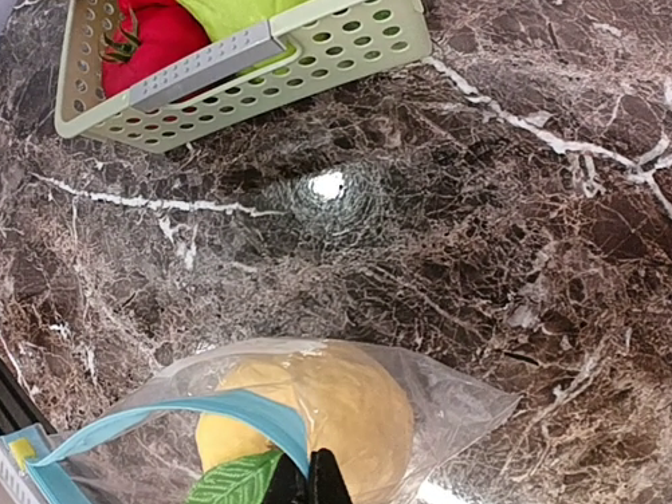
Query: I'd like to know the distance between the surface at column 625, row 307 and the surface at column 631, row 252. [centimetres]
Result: 2.5 centimetres
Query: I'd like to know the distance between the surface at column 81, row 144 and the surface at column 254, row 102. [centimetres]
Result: 18.8 centimetres
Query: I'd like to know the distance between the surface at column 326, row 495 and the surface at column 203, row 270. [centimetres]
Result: 21.3 centimetres
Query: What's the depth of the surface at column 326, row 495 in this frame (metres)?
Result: 0.075 metres
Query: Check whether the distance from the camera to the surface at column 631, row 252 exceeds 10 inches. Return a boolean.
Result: false
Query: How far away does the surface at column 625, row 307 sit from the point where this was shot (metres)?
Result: 0.182 metres
